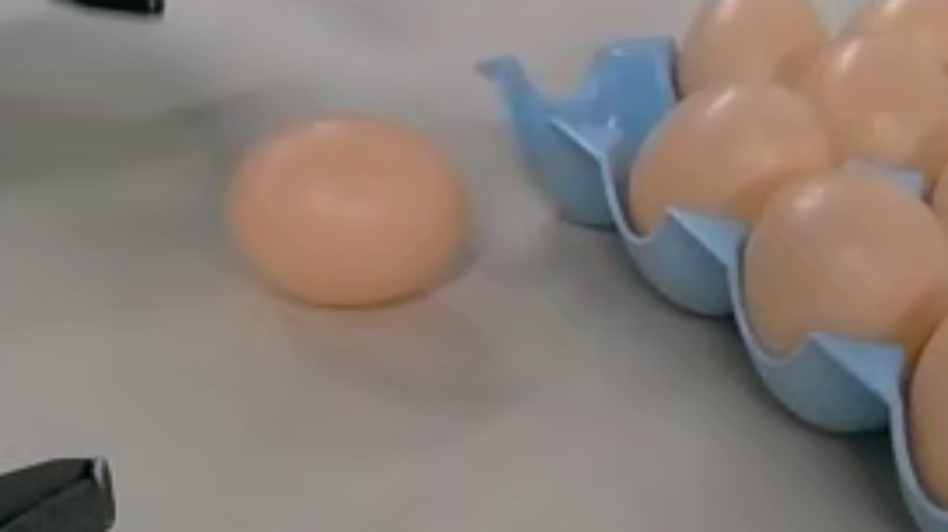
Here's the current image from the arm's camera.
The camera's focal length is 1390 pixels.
Q1. Can you estimate how wide the egg actually is?
A1. Approximately 2.0 inches

Q2. From the camera, how far is the egg?
A2. Approximately 11.1 inches

